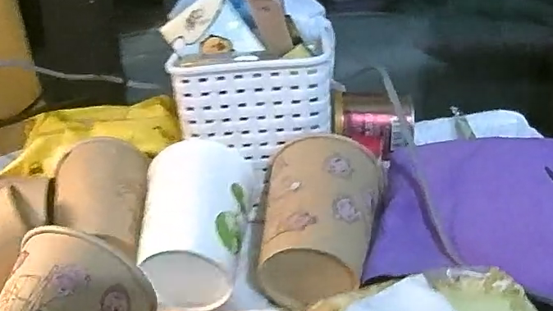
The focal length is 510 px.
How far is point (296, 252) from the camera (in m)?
0.250
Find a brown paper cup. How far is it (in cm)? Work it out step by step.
Location: (326, 185)
Edges: (264, 214), (371, 234)
Span in the image = √((371 - 264)² + (234 - 214)²) = 109 px
Physical span ≈ 5.8 cm
Distance from the camera = focal length · physical span / span in the image = 510 · 5.8 / 109 = 27.1 cm
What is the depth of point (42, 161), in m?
0.335
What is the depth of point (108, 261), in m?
0.214
